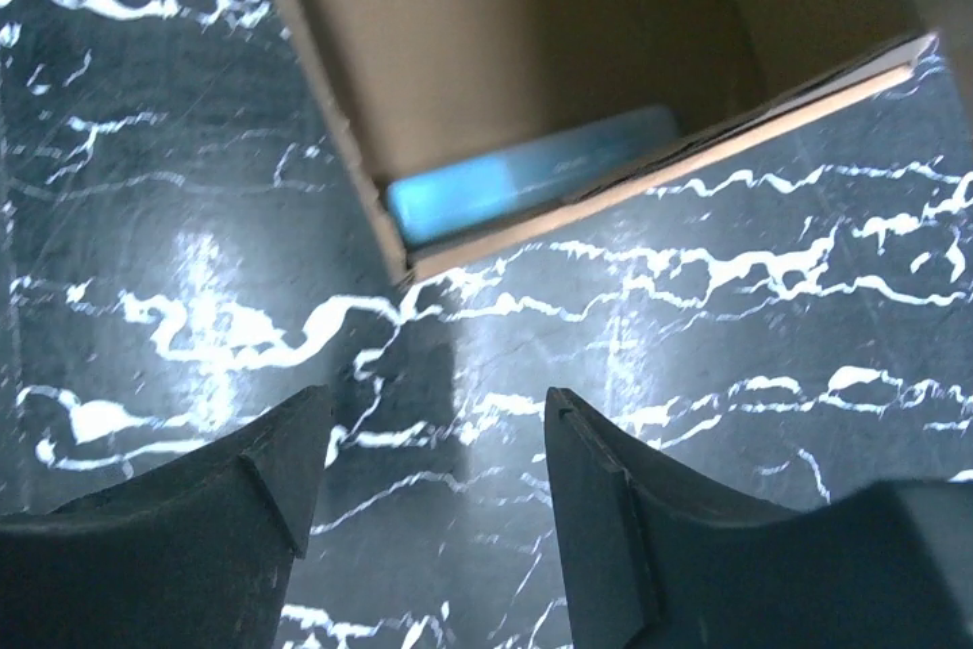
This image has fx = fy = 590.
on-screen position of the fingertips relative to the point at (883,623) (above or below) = above
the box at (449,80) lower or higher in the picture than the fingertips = higher
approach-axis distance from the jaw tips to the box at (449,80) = 13.8 cm
